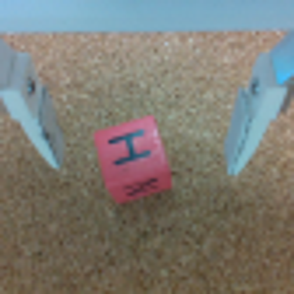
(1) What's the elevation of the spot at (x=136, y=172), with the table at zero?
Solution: Its height is 45 mm.
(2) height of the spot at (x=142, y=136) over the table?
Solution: It's 49 mm up.
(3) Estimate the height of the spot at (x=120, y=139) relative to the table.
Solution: Its height is 49 mm.
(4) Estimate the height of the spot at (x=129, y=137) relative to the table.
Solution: It's 49 mm up.
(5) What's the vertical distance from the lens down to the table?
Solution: The camera is at 218 mm.
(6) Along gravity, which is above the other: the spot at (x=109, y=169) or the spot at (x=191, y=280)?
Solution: It's the spot at (x=109, y=169).
